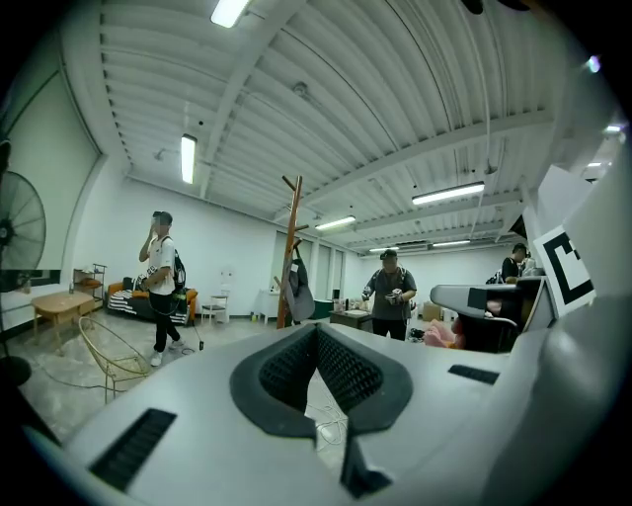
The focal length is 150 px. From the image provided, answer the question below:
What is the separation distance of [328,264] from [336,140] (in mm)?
5907

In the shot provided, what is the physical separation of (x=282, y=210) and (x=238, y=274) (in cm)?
259.9

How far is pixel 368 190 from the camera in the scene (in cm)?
341.5

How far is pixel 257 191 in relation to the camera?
3.82m

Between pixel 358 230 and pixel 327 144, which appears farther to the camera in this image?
pixel 358 230

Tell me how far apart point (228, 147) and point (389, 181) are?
343.9cm

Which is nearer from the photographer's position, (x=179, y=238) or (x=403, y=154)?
(x=403, y=154)

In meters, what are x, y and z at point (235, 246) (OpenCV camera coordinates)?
(-2.689, -0.208, 4.614)

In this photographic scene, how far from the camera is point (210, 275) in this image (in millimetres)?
4030

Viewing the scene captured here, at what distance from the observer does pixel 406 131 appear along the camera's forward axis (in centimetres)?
174.2

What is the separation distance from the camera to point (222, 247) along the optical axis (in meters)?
4.32

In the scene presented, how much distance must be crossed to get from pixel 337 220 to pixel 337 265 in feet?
11.74

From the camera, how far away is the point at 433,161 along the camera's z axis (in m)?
2.18

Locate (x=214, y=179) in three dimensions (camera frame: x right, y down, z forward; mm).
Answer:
(-2639, -1912, 3216)

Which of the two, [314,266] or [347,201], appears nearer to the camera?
[347,201]

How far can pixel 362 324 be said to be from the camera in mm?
2583

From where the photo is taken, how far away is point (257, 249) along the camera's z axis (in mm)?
5151
